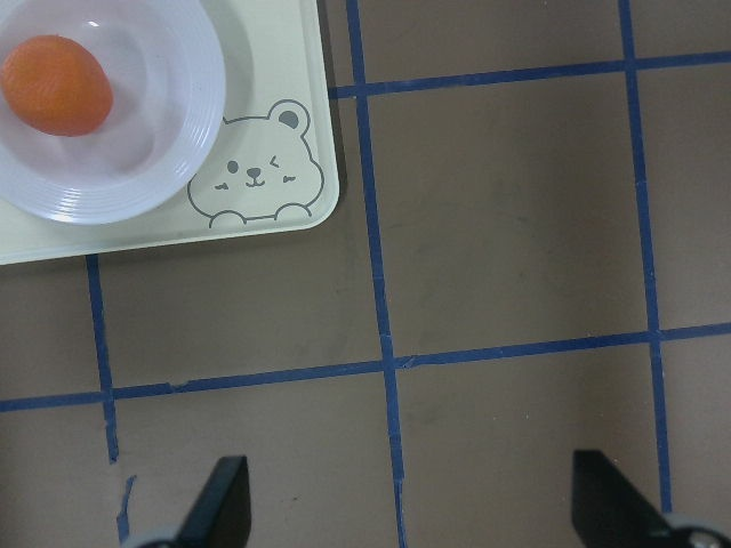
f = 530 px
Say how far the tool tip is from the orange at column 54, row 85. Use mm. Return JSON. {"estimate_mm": 379}
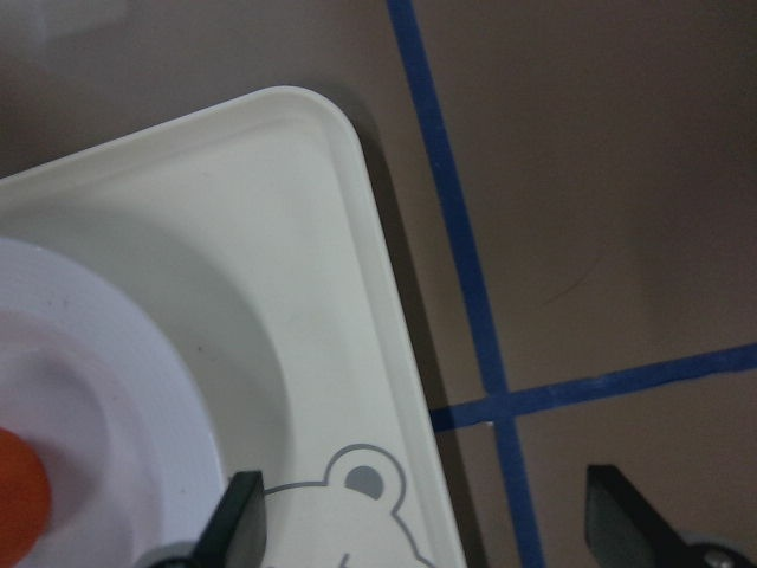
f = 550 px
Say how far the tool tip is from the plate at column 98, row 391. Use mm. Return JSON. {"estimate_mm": 170}
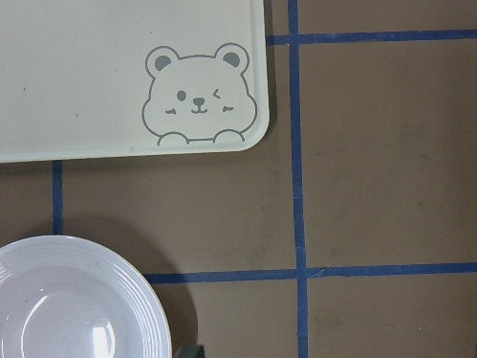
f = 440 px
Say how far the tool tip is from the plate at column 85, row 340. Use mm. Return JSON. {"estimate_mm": 378}
